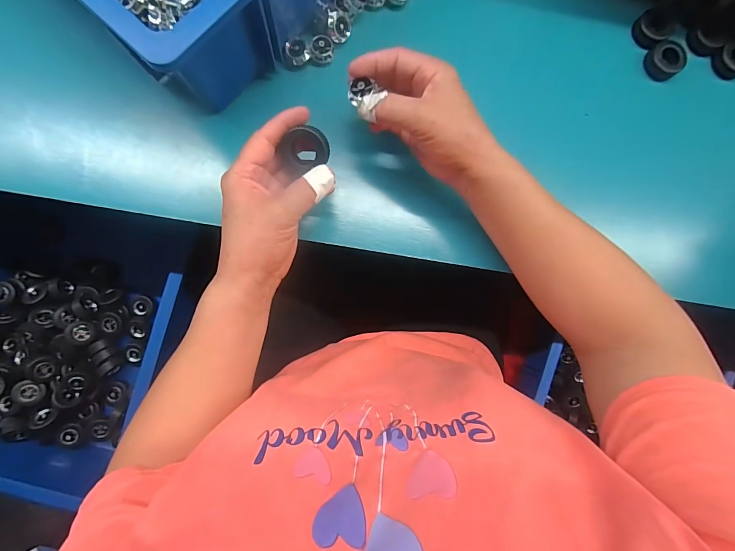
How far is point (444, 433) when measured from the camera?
224 millimetres

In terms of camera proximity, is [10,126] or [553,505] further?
[10,126]

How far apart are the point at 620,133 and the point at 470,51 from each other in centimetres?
24.3

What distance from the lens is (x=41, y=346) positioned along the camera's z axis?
20.03 inches

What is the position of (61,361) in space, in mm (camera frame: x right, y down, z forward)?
(-441, 123, 510)

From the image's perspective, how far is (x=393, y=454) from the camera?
21.0cm

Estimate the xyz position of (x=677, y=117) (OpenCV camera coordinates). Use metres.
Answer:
(0.380, -0.193, 0.434)

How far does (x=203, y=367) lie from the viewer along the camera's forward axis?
0.888 ft

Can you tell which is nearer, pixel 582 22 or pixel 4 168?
pixel 4 168

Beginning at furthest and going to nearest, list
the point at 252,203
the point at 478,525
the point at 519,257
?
the point at 519,257 → the point at 252,203 → the point at 478,525

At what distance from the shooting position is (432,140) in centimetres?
27.5

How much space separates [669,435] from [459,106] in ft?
0.85

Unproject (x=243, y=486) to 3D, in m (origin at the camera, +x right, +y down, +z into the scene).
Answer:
(-0.069, 0.117, 0.196)

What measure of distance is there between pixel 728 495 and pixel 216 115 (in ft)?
1.52

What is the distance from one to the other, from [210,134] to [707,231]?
59.5 cm

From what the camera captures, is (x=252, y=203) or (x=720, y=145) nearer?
(x=252, y=203)

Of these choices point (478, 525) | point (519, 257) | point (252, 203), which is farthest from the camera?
point (519, 257)

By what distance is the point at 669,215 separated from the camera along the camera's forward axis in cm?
47.2

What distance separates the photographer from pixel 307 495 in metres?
0.19

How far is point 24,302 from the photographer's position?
1.683 ft

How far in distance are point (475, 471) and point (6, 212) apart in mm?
646

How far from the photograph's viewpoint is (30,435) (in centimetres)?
50.6

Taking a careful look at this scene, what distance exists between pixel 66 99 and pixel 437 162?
367mm
